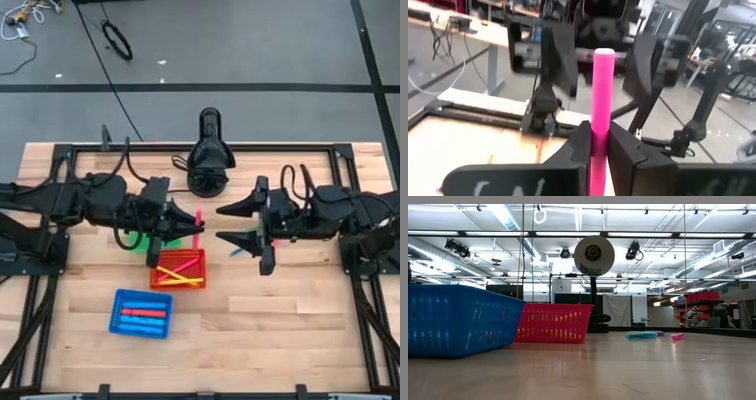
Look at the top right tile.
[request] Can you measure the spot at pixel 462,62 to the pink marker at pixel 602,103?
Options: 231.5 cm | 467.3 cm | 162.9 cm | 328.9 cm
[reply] 328.9 cm
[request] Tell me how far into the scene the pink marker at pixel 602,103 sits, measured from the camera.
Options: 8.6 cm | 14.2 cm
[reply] 8.6 cm
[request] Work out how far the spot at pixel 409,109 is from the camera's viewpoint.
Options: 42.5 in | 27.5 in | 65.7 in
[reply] 65.7 in
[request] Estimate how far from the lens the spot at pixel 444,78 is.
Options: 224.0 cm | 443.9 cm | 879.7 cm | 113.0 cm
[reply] 224.0 cm
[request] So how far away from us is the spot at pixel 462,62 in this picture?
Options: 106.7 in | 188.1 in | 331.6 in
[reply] 106.7 in
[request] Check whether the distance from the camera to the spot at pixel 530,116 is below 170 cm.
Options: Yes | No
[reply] Yes
